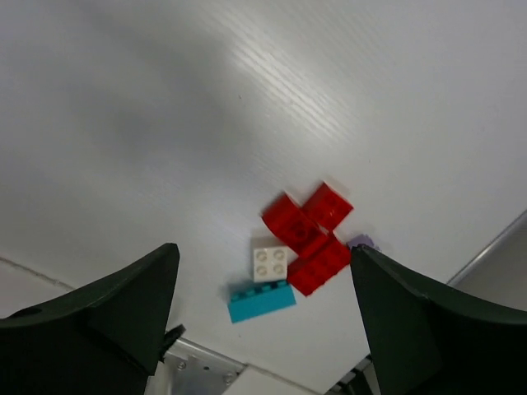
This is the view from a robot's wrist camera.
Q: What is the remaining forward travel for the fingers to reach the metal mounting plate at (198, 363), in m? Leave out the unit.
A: 0.016
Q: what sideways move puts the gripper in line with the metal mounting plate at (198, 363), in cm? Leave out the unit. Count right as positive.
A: -7.5
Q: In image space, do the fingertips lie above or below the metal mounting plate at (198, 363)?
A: above
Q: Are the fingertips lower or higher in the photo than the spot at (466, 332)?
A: higher
